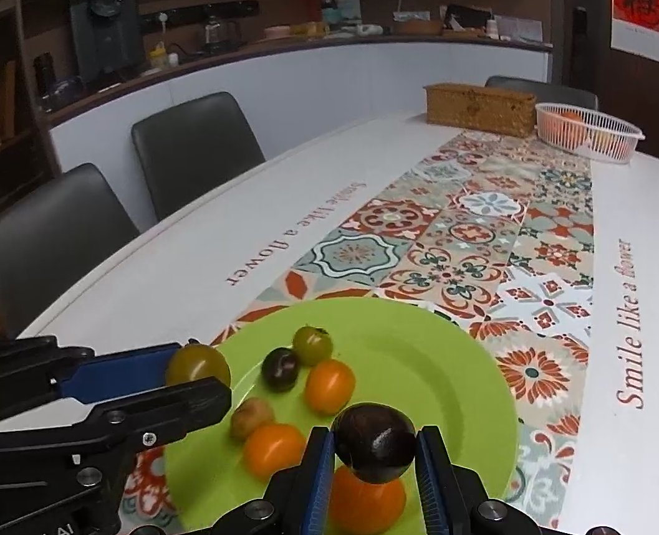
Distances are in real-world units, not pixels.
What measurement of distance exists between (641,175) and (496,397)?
2.339 feet

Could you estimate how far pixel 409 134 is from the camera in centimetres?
81.2

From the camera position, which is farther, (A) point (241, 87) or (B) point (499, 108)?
(A) point (241, 87)

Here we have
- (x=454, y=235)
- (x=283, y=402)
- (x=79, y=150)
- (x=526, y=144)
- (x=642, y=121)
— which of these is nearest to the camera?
(x=283, y=402)

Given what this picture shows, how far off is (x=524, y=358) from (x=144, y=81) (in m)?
1.151

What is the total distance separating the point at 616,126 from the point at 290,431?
985 mm

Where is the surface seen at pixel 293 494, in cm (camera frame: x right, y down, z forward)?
(-1.0, 5.3, 8.0)

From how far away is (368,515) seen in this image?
0.152 metres

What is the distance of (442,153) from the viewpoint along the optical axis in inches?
26.61

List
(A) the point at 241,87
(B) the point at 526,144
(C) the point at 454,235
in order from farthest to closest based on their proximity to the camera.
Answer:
(A) the point at 241,87 → (B) the point at 526,144 → (C) the point at 454,235

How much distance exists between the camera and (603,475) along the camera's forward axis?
0.164 m

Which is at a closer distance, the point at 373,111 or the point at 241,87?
the point at 241,87

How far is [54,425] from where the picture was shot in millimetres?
261

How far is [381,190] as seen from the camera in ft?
1.783

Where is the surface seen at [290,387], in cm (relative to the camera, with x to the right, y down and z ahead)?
(-2.8, 8.2, 25.4)

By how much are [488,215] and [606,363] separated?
25.8 cm

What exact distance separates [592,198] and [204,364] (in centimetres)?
58.2

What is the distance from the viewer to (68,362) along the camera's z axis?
0.449ft

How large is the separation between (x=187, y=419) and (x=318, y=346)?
150 millimetres

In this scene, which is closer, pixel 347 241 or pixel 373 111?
pixel 347 241

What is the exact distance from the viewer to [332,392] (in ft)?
0.739

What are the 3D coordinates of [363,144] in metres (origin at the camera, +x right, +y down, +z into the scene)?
(0.065, -0.257, 0.772)

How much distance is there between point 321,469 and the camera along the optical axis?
0.092 m
